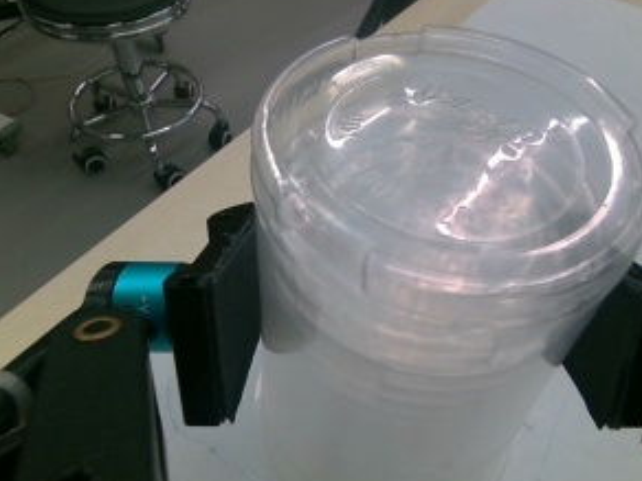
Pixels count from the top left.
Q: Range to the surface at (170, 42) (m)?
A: about 1.61 metres
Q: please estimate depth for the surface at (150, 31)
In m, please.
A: about 0.94 metres
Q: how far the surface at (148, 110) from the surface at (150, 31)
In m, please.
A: about 0.28 metres
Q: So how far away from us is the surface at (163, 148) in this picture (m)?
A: about 1.28 metres
